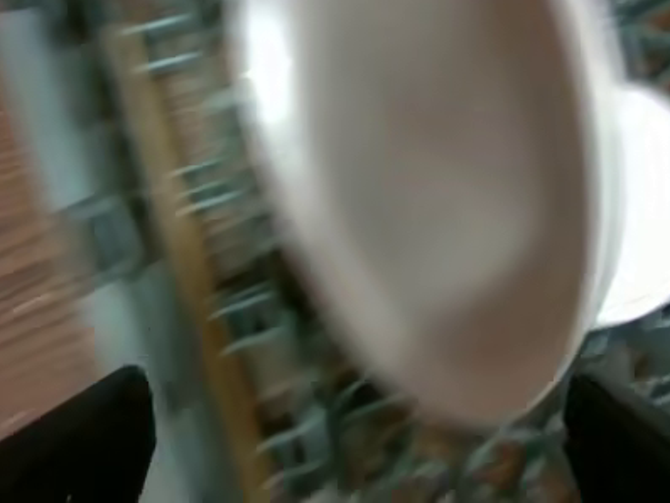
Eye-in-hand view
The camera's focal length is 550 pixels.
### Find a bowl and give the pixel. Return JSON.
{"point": [662, 216]}

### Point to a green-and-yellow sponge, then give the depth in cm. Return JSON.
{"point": null, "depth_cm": null}

